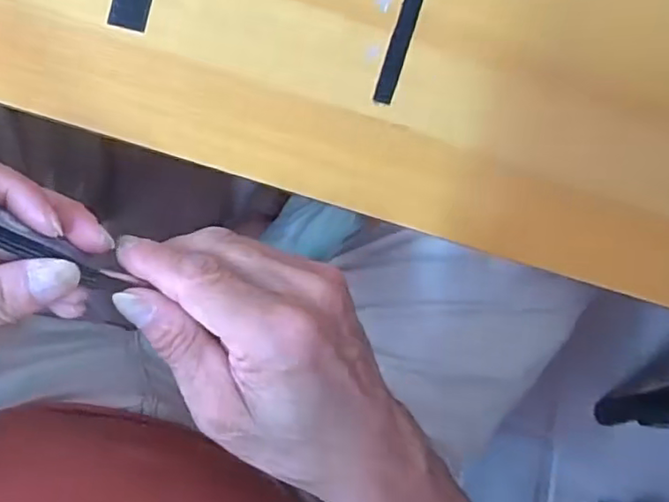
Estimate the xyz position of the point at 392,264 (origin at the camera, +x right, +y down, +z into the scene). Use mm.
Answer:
(36, 8, 434)

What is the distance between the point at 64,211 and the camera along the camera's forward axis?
0.230 m

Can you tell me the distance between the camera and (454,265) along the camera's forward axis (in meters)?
0.416

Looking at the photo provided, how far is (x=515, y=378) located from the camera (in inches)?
17.57

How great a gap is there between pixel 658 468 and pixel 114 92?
3.442 feet

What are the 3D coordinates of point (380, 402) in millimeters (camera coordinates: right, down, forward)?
(17, 63, 272)

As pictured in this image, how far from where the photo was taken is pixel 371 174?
335 mm

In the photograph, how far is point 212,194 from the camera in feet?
2.307

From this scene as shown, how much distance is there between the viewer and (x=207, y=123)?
12.15 inches

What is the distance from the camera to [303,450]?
0.791 feet

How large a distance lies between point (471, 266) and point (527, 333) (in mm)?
59

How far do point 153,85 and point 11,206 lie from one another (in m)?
0.117

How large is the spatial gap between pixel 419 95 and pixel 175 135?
135 mm

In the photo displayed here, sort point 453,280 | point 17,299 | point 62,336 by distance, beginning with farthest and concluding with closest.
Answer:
point 453,280
point 62,336
point 17,299

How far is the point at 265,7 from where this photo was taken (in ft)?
1.014

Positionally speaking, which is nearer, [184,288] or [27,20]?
[184,288]

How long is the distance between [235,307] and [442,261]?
0.735ft

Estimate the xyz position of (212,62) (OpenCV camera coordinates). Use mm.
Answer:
(-64, -100, 304)

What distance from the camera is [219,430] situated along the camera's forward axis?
0.239 m

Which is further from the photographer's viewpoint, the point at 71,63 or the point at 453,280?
the point at 453,280

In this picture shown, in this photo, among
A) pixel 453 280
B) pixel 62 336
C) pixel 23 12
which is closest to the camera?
pixel 23 12

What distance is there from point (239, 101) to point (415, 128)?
9.6 cm

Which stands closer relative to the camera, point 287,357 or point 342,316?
point 287,357
